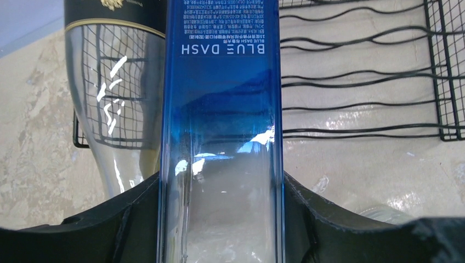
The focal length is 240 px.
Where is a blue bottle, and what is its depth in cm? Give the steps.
Pixel: (221, 224)
Edge pixels: (162, 131), (281, 131)
Size in pixels = 281 - 162 = 119 px
Real size: about 5.7 cm
Depth = focal length * real size / size in pixels = 240 * 5.7 / 119 = 11.5 cm
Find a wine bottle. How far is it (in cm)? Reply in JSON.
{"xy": [113, 27], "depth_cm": 15.7}
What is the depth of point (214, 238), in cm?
10.9
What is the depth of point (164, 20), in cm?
17.5
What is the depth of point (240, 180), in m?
0.112
